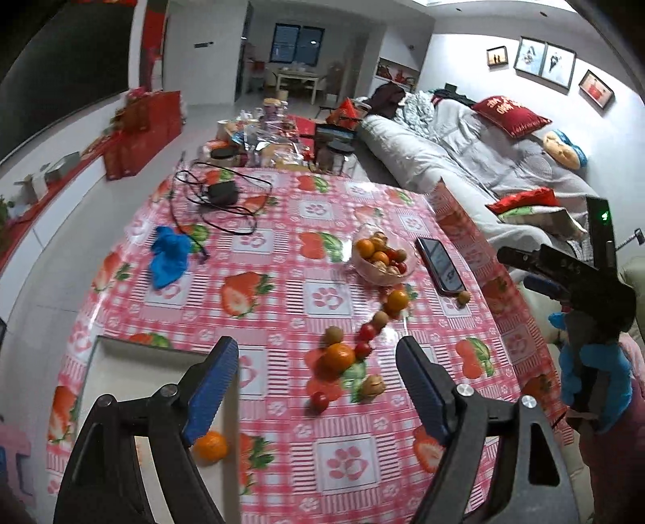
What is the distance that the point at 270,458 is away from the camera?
0.216m

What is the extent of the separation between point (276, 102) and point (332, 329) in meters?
1.089

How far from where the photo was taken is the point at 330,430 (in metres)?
0.250

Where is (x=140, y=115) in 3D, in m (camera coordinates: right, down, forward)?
(-1.593, -1.443, 1.463)

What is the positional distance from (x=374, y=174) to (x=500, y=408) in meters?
2.226

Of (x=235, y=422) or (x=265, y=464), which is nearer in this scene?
(x=265, y=464)

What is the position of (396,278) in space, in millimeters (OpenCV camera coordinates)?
(131, 5, 391)

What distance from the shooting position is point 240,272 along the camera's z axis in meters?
0.386

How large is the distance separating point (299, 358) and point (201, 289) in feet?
0.593

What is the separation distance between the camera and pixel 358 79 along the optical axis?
3.915 metres

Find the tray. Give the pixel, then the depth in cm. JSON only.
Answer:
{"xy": [121, 362], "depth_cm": 23.9}

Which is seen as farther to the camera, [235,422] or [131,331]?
[131,331]

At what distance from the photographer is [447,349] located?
1.157ft

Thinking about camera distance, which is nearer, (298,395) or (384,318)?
(298,395)

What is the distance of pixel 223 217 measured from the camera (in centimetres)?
47.5

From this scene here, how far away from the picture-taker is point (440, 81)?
2.154 m

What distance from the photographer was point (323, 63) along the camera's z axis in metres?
4.210

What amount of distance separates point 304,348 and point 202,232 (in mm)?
293
